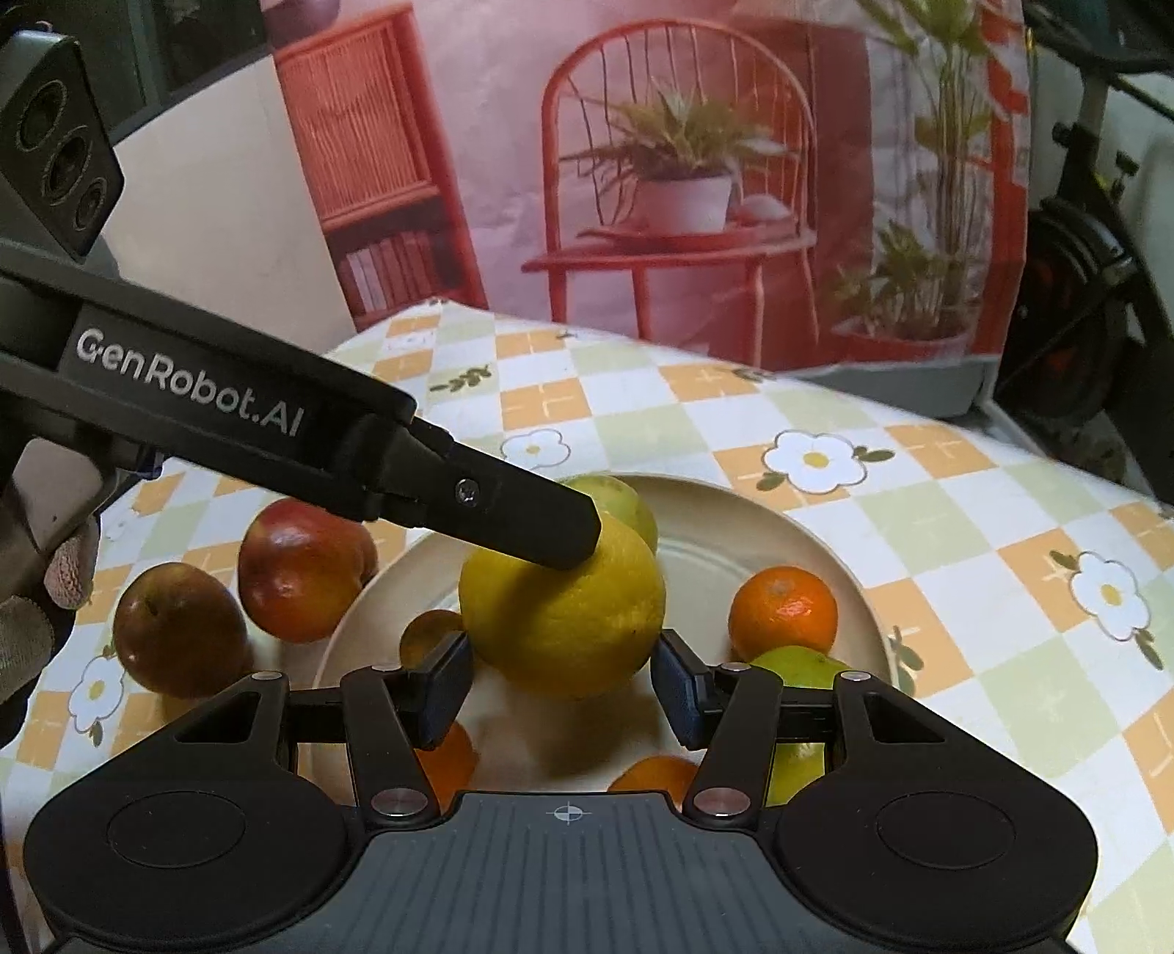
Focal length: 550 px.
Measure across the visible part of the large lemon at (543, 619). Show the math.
Real span ≈ 5.0 cm
Endpoints: (471, 641), (664, 584)
Span in the image = sqrt((664 - 471)^2 + (641 - 584)^2) = 201 px
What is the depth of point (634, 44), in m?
0.530
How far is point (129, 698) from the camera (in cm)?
21.4
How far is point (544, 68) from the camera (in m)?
0.551
